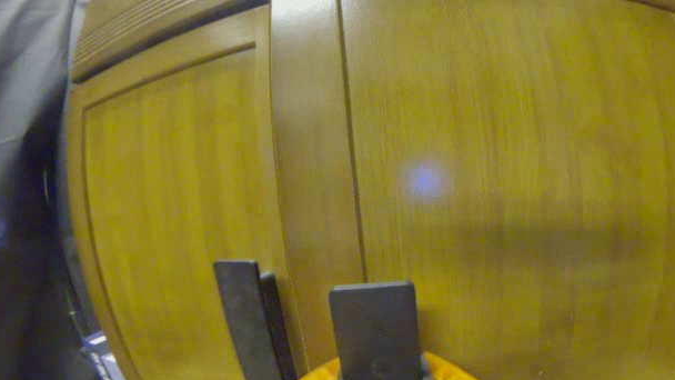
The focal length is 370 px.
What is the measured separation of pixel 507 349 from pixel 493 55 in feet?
0.614

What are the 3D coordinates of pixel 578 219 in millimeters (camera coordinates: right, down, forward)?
(130, 16, 160)

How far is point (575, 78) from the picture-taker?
156mm

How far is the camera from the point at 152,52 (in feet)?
0.814

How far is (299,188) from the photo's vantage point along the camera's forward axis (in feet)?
0.568

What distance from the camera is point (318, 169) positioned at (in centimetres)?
17.1

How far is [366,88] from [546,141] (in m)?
0.099

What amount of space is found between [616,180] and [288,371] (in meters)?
0.236

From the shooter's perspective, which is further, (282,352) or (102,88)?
(102,88)

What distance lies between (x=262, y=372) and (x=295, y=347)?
2.9 cm

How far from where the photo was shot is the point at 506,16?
0.157 m

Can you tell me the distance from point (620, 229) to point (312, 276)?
0.577 feet

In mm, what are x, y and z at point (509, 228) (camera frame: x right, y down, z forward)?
(88, 22, 167)

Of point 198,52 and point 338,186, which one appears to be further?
point 198,52

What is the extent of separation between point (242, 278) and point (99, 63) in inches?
10.90

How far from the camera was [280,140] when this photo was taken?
0.173 m

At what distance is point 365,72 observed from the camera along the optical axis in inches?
6.64

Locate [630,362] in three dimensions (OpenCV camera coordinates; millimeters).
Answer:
(193, 129, 150)

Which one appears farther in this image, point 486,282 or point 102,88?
point 102,88

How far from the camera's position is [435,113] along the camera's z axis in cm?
16.8

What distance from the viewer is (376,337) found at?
0.420 ft
